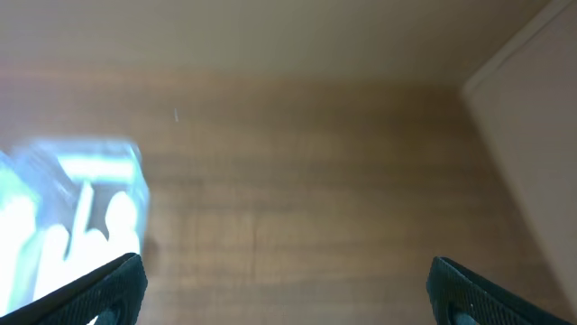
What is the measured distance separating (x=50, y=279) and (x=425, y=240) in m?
0.524

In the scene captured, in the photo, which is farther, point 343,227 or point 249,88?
point 249,88

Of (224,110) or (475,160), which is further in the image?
(475,160)

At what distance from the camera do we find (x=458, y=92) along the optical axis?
0.676m

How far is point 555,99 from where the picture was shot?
484mm

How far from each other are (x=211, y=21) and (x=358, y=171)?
35.4 centimetres

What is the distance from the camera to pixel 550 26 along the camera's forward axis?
490mm

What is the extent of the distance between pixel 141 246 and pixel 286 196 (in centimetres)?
21.7

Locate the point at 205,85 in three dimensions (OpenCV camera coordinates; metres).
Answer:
(-0.154, -0.145, 0.557)

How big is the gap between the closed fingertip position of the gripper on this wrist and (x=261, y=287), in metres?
0.328

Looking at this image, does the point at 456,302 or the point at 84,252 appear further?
the point at 84,252

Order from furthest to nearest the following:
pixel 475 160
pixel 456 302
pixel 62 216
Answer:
pixel 475 160
pixel 62 216
pixel 456 302

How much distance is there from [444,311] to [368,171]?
447 millimetres

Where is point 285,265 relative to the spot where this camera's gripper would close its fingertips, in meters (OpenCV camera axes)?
(0.000, 0.112, 0.317)

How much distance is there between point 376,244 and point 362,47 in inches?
14.17

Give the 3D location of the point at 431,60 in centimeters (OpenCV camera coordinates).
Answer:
(30.1, -21.0, 60.1)

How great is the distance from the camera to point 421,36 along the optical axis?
545mm

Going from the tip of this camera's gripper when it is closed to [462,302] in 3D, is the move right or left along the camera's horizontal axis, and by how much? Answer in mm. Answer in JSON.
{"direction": "right", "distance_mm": 47}

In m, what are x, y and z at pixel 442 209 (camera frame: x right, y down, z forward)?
(0.271, 0.084, 0.504)

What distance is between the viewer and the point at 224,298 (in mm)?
377

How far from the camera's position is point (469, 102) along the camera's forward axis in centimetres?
65.5

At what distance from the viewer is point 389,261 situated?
44.1 cm

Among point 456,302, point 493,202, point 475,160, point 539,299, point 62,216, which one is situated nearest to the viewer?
point 456,302

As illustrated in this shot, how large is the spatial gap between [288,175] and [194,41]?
0.285 meters

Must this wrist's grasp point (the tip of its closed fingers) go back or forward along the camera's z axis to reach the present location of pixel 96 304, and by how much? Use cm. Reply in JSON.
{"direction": "back", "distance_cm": 2.3}

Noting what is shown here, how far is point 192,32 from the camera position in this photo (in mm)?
490

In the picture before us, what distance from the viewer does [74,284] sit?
0.069m
